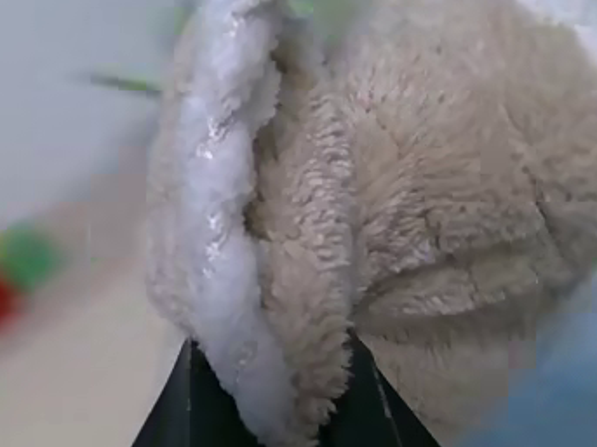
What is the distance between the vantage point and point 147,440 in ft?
0.208

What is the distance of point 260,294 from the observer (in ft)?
0.226

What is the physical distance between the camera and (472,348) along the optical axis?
0.106 meters

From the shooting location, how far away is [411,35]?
103 mm

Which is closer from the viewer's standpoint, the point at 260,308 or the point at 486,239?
the point at 260,308

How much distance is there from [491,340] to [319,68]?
4.9cm

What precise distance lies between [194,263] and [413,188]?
1.45 inches

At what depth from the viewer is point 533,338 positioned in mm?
108

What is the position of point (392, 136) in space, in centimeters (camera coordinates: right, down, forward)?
(1.2, -1.1, 9.6)

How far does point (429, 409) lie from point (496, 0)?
0.197 ft

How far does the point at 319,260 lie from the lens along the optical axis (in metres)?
0.073

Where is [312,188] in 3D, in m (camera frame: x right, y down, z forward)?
(0.001, -0.004, 0.077)

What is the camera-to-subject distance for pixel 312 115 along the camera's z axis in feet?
0.273

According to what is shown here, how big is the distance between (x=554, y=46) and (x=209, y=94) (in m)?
0.053

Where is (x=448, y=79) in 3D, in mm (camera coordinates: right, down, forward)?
(20, -19, 99)

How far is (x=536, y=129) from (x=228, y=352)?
0.055 metres

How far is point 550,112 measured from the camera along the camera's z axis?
3.86 inches

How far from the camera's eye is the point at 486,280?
10.0cm

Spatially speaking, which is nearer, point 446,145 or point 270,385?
point 270,385
